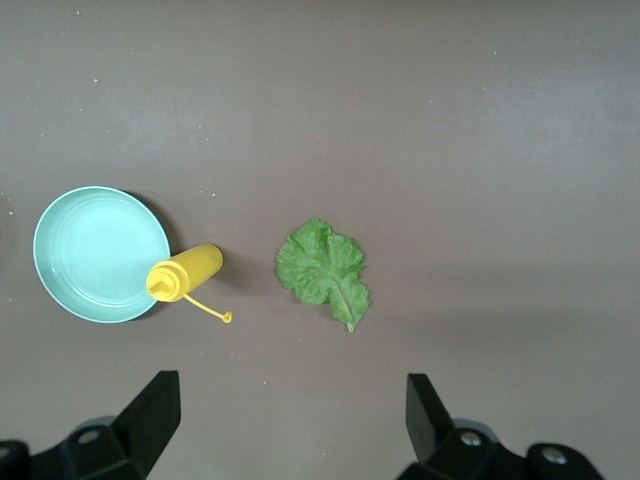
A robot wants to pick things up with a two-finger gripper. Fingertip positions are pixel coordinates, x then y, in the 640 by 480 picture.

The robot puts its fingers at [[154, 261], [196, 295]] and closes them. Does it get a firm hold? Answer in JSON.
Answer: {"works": true}

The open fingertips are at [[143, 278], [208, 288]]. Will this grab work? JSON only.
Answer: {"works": true}

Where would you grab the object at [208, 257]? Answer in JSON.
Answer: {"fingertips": [[161, 251], [192, 301]]}

